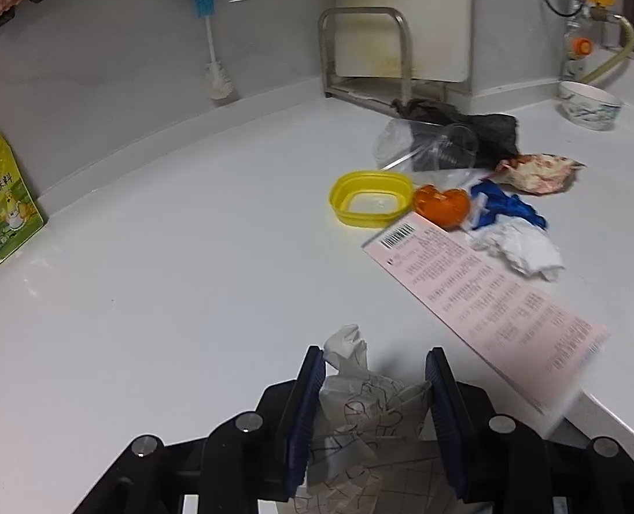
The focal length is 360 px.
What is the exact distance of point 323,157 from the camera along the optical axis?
415mm

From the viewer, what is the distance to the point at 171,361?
22.6cm

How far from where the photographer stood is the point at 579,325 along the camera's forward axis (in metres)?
0.15

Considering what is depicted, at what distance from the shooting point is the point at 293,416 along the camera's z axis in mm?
83

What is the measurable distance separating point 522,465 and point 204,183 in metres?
0.42

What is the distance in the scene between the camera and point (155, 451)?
6.9 centimetres

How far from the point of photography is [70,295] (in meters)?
0.30

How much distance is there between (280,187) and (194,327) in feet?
0.62

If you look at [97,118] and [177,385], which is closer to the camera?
[177,385]

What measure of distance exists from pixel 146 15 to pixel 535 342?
60.0cm

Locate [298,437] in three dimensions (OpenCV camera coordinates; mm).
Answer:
(-6, 43, 78)

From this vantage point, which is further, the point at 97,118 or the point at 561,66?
the point at 561,66

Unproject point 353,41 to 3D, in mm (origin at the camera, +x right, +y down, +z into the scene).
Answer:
(44, -345, 490)

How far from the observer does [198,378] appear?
0.698 ft

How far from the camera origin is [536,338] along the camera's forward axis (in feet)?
0.54

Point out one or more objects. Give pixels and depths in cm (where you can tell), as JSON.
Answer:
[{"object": "snack wrapper", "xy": [538, 170], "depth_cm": 30.2}, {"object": "yellow lid", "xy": [370, 198], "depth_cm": 33.3}, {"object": "blue strip", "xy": [509, 210]}, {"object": "long pink printed slip", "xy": [486, 291], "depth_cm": 20.6}, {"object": "clear cup", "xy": [434, 149]}, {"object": "dark cloth", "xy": [474, 122], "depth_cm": 27.5}]

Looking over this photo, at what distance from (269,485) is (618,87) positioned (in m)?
0.78

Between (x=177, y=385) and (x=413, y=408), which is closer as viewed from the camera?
(x=413, y=408)
